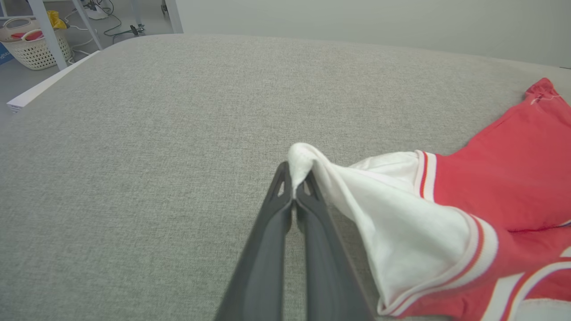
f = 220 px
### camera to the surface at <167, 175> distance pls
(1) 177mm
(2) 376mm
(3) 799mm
1

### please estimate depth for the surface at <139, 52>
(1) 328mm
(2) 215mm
1

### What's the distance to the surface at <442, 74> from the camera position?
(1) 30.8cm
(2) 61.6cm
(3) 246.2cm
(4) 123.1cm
1

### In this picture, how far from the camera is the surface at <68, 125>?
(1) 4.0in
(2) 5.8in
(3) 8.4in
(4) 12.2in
3

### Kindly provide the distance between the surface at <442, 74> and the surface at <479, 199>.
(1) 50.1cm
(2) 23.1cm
2

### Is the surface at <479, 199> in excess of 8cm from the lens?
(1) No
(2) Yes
2

